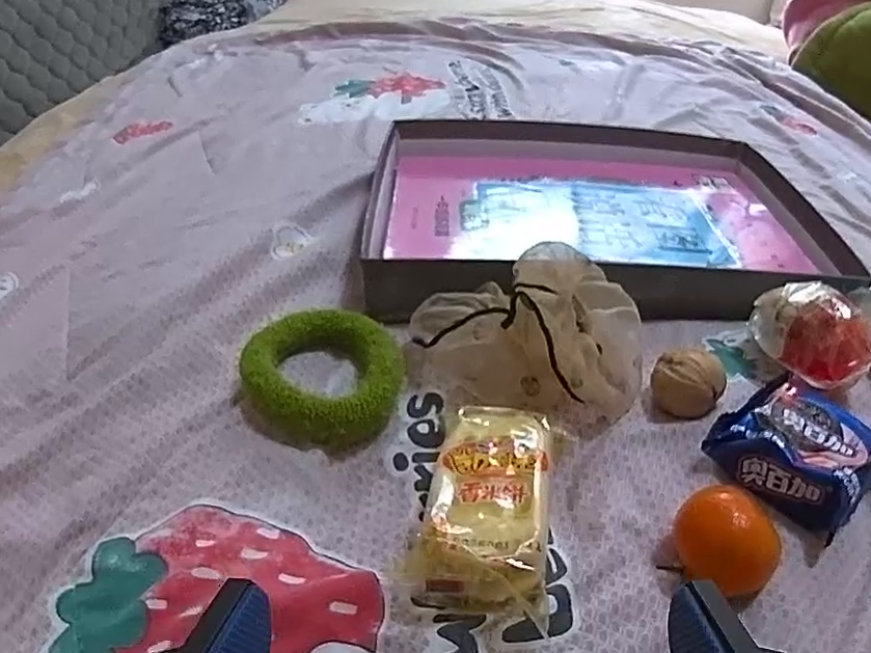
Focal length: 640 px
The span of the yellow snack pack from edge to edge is 3.8 centimetres.
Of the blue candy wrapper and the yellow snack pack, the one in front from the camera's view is the yellow snack pack.
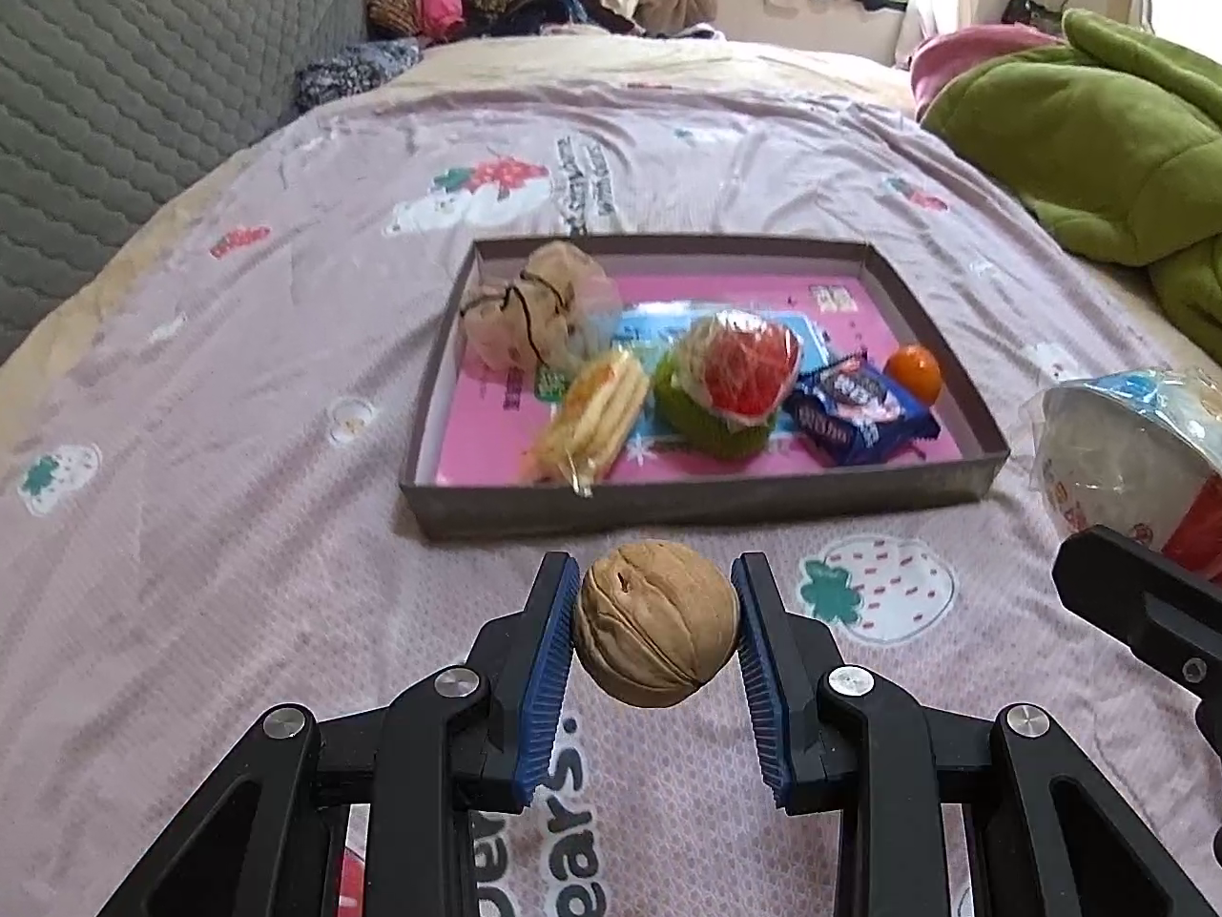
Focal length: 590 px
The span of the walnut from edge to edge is 3.0 centimetres.
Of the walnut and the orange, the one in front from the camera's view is the walnut.
